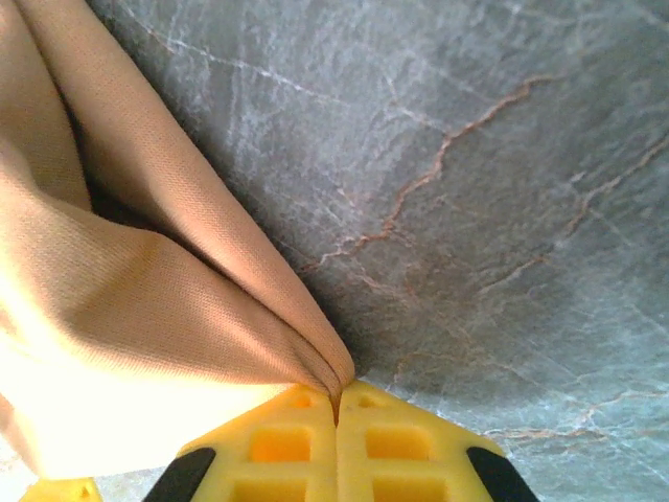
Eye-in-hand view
I'd like the distance from the camera to pixel (492, 41).
Options: 28 millimeters | 45 millimeters

45 millimeters

Guess how far pixel (337, 312) is from the lens.
Options: 86 millimeters | 40 millimeters

86 millimeters

How far is it from pixel (492, 41) over to pixel (211, 334)?
Options: 101 millimeters | 42 millimeters | 65 millimeters

65 millimeters

How much distance lies between pixel (337, 312) and pixel (218, 435), point to point?
Options: 20 millimeters | 33 millimeters

33 millimeters

What's the depth of pixel (21, 24) in this frame?
Options: 46 millimeters | 66 millimeters | 95 millimeters | 32 millimeters

66 millimeters

